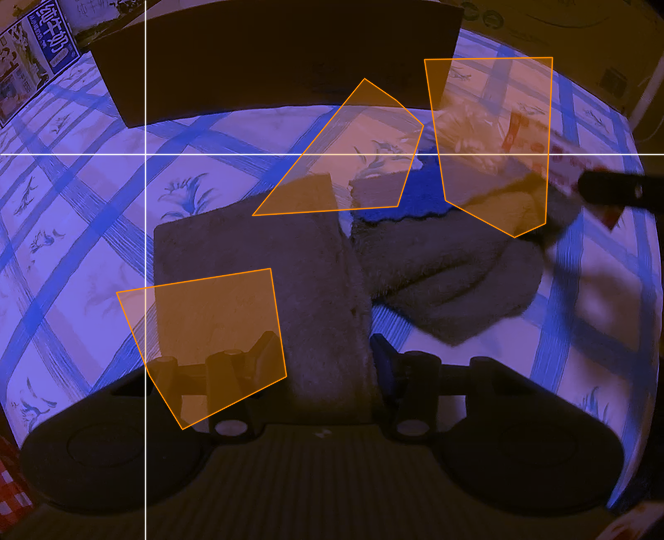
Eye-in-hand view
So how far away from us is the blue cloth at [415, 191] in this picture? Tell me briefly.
Depth: 0.18m.

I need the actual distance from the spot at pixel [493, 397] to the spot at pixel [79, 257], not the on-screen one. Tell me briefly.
Straight line: 0.28m.

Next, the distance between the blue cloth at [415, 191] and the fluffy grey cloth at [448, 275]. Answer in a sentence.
They're about 0.06m apart.

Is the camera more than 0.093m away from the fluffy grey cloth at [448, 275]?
Yes

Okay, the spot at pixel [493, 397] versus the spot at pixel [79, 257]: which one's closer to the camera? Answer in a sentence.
That's the spot at pixel [493, 397].

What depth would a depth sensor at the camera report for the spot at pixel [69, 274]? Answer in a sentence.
The depth is 0.19m.

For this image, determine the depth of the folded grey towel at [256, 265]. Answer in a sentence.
That's 0.17m.

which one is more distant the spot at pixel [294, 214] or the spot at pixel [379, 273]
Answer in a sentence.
My answer is the spot at pixel [294, 214].

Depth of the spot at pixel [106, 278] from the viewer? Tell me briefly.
About 0.19m.

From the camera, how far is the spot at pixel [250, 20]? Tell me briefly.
Approximately 0.19m.

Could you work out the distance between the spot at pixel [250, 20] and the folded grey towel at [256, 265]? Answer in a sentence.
I get 0.20m.

